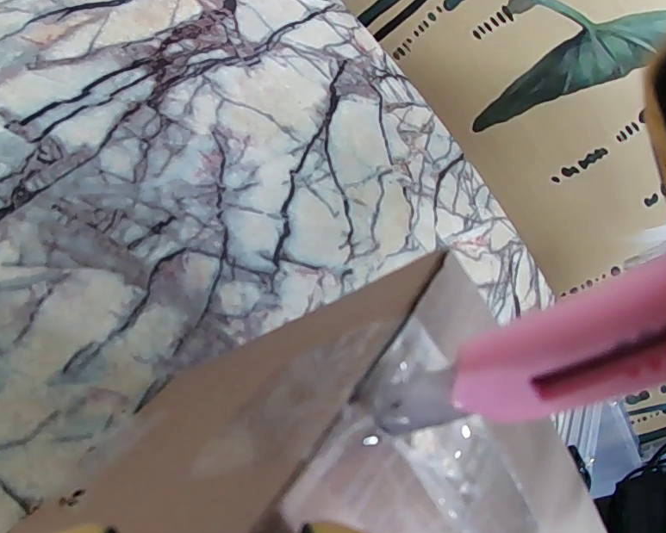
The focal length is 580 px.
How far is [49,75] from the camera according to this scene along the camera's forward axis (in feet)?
0.927

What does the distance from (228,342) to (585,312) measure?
0.243m

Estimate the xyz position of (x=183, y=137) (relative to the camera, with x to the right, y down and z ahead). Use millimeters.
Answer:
(-89, -79, 336)

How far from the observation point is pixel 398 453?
11.7 centimetres

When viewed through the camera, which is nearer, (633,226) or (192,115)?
(192,115)

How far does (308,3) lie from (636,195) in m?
0.436

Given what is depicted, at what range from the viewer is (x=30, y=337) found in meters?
0.226

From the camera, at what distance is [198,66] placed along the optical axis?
0.371m

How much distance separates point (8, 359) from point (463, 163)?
50.7 cm

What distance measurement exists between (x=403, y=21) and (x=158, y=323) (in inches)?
19.45

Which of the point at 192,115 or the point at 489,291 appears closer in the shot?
the point at 192,115

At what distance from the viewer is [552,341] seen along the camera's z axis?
0.086 metres

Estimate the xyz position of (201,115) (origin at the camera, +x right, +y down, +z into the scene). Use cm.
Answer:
(-8.2, -9.7, 35.5)

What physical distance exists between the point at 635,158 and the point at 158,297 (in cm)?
56.4

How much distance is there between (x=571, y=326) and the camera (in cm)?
8.4

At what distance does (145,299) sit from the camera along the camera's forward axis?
27.6 cm

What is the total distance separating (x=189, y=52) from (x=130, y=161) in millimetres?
117

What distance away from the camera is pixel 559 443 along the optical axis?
0.167m

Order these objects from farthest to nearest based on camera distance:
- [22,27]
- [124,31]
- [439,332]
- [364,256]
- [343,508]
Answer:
[364,256] > [124,31] > [22,27] > [439,332] > [343,508]

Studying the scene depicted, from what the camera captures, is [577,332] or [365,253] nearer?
[577,332]

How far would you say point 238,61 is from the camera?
15.92 inches

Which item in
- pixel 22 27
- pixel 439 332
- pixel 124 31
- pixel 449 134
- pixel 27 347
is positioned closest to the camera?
pixel 439 332

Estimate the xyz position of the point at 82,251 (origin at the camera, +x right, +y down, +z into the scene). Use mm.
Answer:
(-121, -8, 261)
